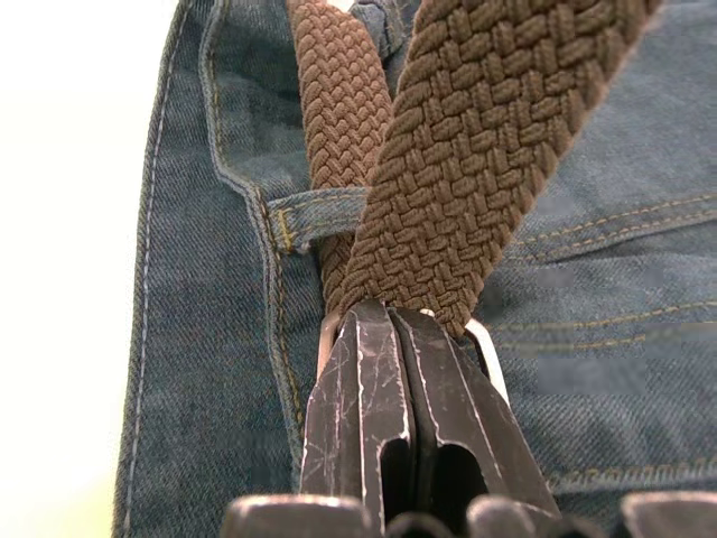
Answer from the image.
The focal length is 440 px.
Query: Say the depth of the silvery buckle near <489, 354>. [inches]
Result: approx. 3.7 in
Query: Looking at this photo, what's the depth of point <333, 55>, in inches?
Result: approx. 5.0 in
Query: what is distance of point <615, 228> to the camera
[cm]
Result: approx. 14.1 cm
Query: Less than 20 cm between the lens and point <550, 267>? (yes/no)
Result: yes
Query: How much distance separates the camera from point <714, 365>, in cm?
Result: approx. 10.9 cm
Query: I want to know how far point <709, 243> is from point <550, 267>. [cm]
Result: approx. 5.9 cm
